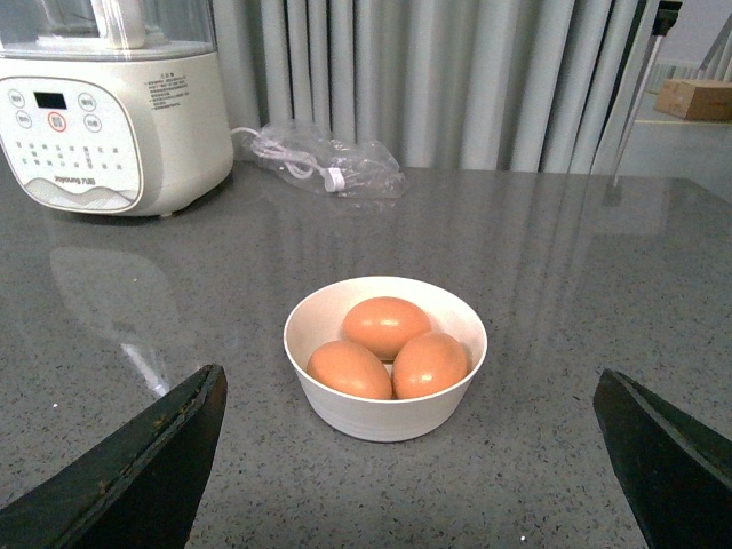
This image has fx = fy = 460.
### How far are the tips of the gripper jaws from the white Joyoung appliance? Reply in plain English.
The straight-line distance between the gripper tips and the white Joyoung appliance is 446mm.

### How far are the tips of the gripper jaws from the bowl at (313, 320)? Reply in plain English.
The straight-line distance between the gripper tips and the bowl is 196mm.

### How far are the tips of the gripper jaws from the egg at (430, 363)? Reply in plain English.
The straight-line distance between the gripper tips and the egg at (430, 363) is 151mm.

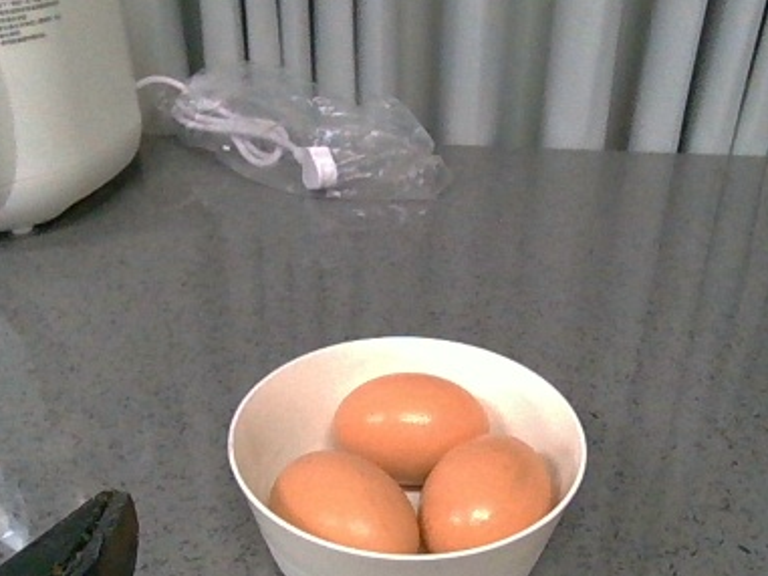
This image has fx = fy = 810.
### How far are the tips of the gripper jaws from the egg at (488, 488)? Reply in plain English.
The straight-line distance between the gripper tips and the egg at (488, 488) is 150mm.

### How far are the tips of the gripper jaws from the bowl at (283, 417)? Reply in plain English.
The straight-line distance between the gripper tips and the bowl is 195mm.

